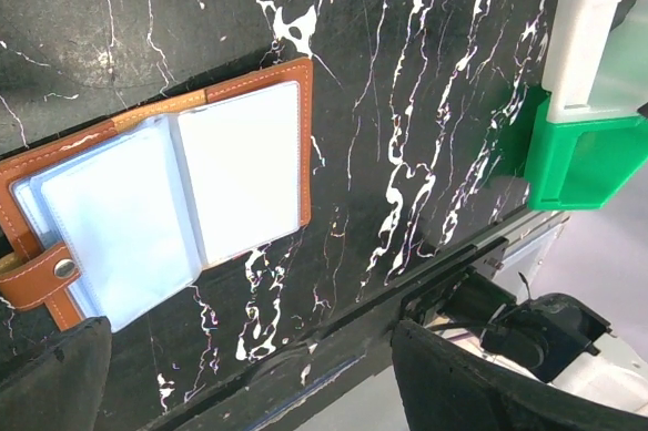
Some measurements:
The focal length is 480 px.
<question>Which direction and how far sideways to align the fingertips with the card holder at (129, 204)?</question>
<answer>2.1 in to the left, roughly.</answer>
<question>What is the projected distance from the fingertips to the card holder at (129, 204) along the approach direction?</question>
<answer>That'd be 3.0 in.</answer>
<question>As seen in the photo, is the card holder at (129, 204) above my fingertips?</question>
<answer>Yes.</answer>
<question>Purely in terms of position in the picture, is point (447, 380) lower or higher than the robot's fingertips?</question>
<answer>In the picture, point (447, 380) appears lower than the robot's fingertips.</answer>
